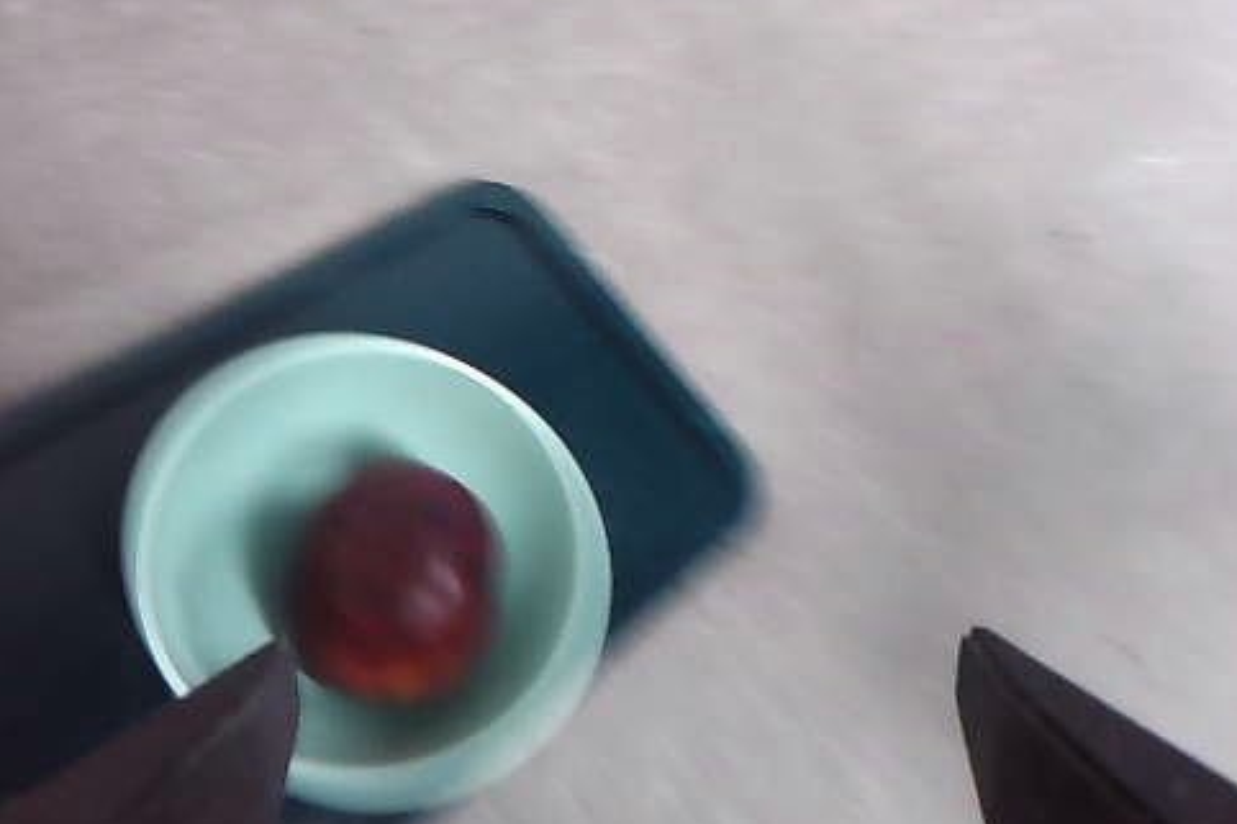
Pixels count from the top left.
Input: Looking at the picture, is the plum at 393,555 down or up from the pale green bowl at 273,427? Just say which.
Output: down
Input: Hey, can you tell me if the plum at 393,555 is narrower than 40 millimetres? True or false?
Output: false
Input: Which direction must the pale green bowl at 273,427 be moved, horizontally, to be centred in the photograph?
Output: right
